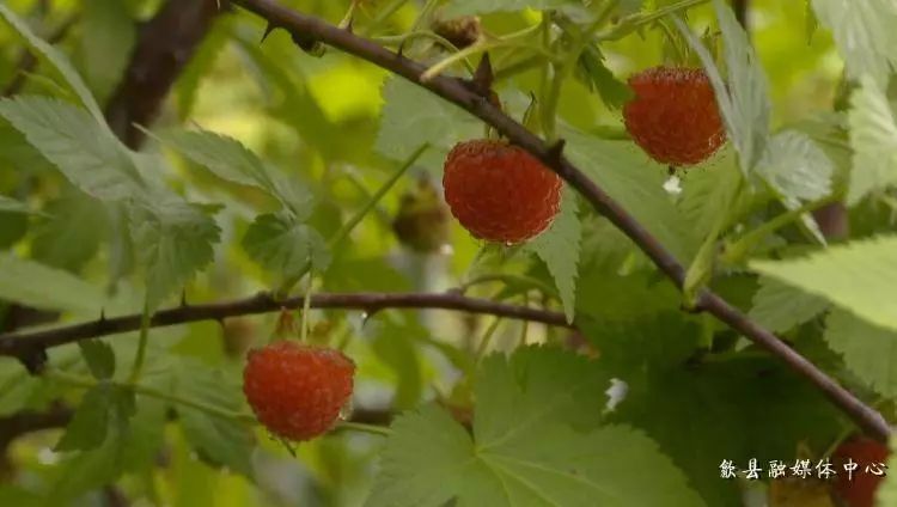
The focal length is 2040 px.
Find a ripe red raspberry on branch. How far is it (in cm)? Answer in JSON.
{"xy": [500, 190], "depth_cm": 27.8}
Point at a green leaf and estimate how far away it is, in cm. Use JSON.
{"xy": [238, 166], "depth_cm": 30.8}
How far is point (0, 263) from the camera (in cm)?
36.4
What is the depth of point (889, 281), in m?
0.219
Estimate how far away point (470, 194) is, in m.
0.280
